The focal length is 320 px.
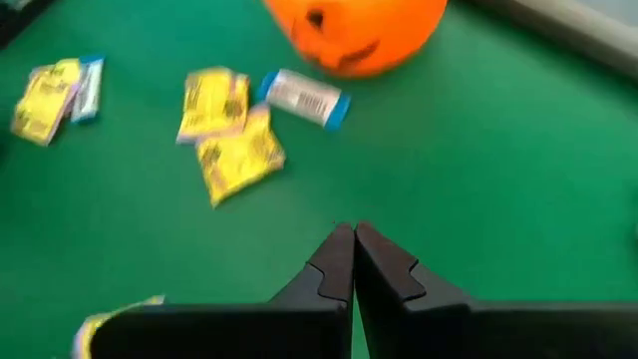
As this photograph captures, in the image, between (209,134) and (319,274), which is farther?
(209,134)

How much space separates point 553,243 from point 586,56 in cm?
16.4

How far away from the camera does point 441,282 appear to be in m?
0.064

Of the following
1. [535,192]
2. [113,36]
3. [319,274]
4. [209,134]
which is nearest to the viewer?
[319,274]

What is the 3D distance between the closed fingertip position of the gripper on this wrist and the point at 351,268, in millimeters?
39

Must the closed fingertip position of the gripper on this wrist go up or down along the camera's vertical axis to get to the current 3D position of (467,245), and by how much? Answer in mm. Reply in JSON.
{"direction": "down", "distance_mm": 34}

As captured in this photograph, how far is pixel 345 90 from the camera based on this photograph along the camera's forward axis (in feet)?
1.036

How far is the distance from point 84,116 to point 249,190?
0.234 m

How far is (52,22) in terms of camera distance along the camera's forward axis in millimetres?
450

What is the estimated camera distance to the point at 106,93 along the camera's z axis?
0.386 metres

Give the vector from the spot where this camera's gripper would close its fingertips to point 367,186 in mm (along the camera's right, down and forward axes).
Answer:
(27, -12, 174)

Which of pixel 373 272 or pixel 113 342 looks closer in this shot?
pixel 113 342

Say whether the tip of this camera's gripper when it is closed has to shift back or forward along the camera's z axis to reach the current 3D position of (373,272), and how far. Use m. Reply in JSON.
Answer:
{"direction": "back", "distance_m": 0.034}

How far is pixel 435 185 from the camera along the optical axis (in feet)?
0.890

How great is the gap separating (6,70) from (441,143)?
0.574 meters

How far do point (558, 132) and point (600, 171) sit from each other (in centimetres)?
4.2

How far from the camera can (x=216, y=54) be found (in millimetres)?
366

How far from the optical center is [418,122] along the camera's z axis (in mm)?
291

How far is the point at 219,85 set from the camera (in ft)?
1.109

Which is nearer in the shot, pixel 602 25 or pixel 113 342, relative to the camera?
pixel 113 342

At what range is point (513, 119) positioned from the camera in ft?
0.894

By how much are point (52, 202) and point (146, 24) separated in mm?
241

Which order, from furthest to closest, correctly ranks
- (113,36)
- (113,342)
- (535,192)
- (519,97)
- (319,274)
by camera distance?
(113,36)
(519,97)
(535,192)
(319,274)
(113,342)

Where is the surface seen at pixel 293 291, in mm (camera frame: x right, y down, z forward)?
(-6, 21, 61)

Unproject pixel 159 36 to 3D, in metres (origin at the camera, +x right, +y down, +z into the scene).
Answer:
(-0.205, -0.177, 0.395)

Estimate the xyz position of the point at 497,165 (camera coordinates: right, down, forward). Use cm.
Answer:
(14.3, -1.2, 26.5)

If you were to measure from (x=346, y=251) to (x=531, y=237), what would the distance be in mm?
226
